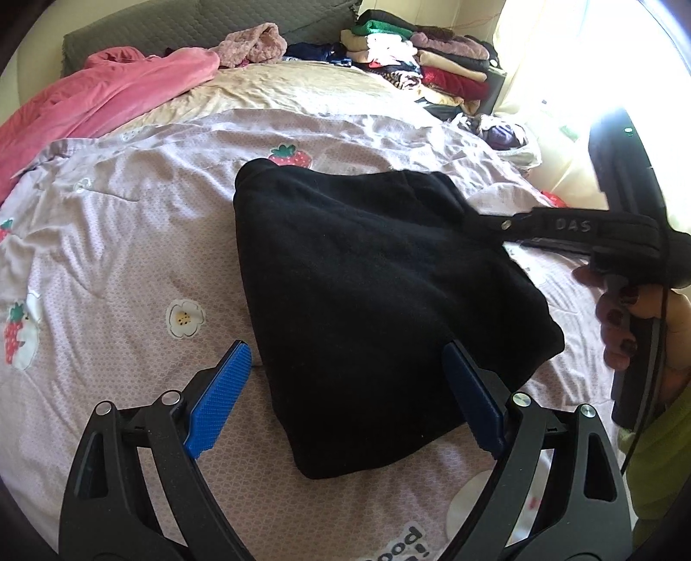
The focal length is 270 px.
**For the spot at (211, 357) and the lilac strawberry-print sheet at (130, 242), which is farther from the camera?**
lilac strawberry-print sheet at (130, 242)

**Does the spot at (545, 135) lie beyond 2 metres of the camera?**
No

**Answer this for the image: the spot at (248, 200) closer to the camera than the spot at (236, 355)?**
No

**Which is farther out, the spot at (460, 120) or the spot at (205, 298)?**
spot at (460, 120)

